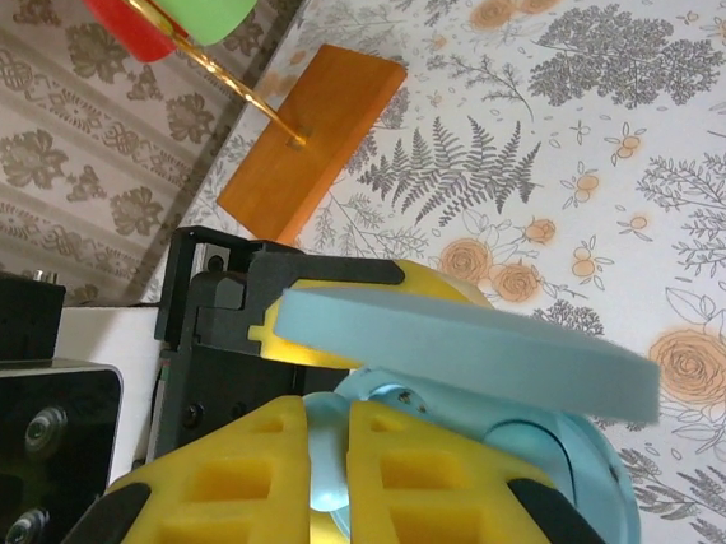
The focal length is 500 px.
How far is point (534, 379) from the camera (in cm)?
6.5
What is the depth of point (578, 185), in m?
0.338
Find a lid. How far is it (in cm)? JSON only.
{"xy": [471, 347], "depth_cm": 6.7}
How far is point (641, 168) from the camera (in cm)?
31.8
